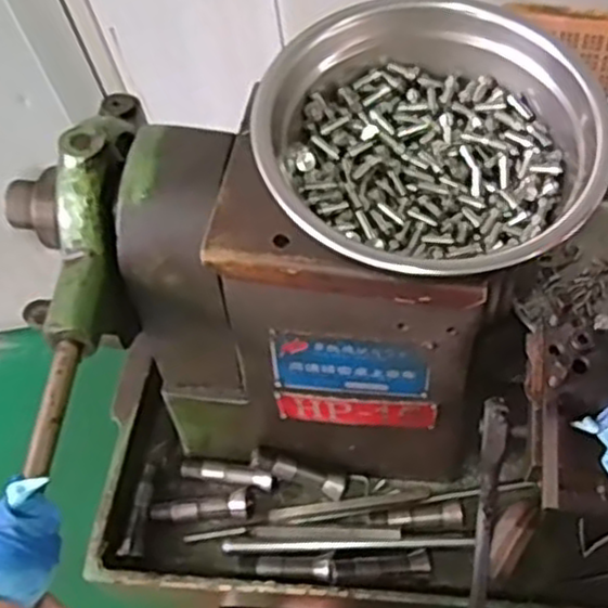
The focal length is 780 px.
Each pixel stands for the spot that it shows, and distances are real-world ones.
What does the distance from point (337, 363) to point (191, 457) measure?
212 millimetres

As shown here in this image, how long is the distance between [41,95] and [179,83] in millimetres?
168

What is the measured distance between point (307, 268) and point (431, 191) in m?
0.077

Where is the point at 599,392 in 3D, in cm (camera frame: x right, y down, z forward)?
(16.4, 4.9, 40.9)

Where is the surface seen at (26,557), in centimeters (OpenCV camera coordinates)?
(-12.2, 11.6, 38.0)

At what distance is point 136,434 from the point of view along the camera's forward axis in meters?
0.662

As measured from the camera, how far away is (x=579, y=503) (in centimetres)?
44.3

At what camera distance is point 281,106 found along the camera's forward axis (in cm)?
38.2

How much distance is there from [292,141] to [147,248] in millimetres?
103

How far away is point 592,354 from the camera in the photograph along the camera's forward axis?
41.0 centimetres

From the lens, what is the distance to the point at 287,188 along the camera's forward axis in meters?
0.363

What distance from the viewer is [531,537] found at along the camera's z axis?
594 millimetres

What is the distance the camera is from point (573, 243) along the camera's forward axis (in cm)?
53.3

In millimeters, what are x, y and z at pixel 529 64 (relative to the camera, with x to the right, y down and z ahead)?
(121, -128, 405)

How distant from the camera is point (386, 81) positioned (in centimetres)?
42.7

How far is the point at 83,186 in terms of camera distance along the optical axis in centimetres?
46.3

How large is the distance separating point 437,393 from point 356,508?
0.521 feet
